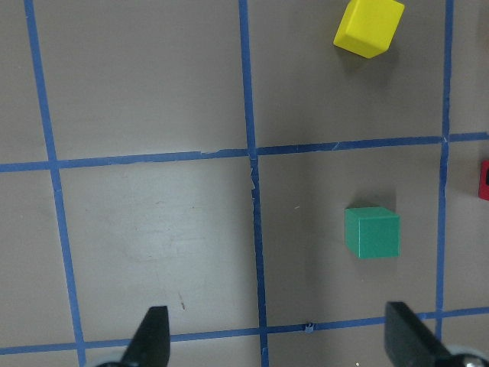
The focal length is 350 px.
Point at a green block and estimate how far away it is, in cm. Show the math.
Pixel: (372, 228)
Edge pixels: (345, 233), (399, 233)
Size in the image = 399 - 345 = 54 px
Real size ≈ 6.3 cm
Distance from the camera = focal length · real size / size in the image = 350 · 6.3 / 54 = 40.8 cm
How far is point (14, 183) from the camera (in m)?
0.424
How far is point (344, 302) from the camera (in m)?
0.470
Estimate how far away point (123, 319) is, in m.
0.460
